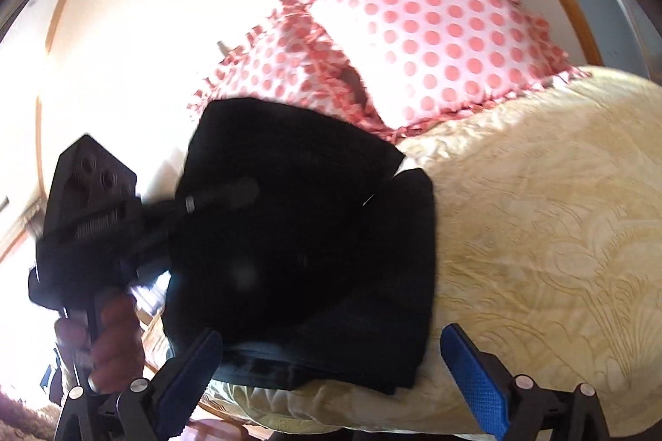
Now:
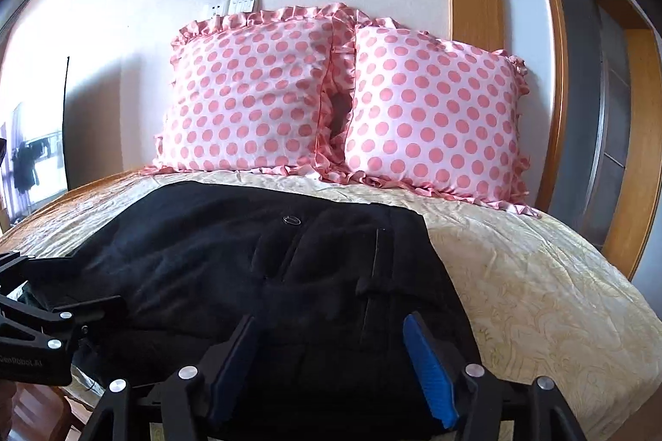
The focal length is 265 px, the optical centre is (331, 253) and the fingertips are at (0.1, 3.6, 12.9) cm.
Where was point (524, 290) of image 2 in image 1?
[571, 188]
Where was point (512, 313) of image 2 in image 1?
[552, 231]
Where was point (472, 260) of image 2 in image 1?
[506, 177]
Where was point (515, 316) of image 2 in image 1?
[556, 233]
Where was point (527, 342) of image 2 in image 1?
[566, 269]
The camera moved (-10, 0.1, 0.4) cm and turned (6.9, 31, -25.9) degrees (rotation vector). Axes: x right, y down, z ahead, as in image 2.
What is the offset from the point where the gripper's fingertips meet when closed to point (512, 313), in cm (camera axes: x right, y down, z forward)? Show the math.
Match in image 1: (552, 231)
Lens distortion: large, but it mostly cancels out here
Corrected for the turn = (552, 231) rotated by (-6.9, -31, 25.9) degrees = (361, 314)
Shift in x = 361 - 512 = -151 px
Pixels from centre = 361 - 331 = 30 px
Depth = (focal length * move right - pixels from centre * move ahead) / shift = (265 * (-10) - 30 * 0.4) / (-151) = (-2650 - 12) / (-151) = -2662 / (-151) = 17.6 cm
Right of the camera ~ 14.8 cm
Down from the camera ~ 4.9 cm
Offset = (right, down, depth) - fingertips = (14.8, 4.9, 17.6) - (0.1, 3.6, 12.9) = (14.7, 1.3, 4.7) cm
Would closing now pinch that exact spot? no
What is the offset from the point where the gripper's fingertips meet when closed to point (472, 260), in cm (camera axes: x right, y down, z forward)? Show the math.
Match in image 1: (506, 177)
Lens distortion: too large to triangulate
Estimated depth ~ 24.8 cm
Right of the camera ~ 14.7 cm
Down from the camera ~ 0.7 cm
Offset = (right, down, depth) - fingertips = (14.7, 0.7, 24.8) - (0.1, 3.6, 12.9) = (14.6, -2.9, 11.9) cm
Would closing now pinch that exact spot? no
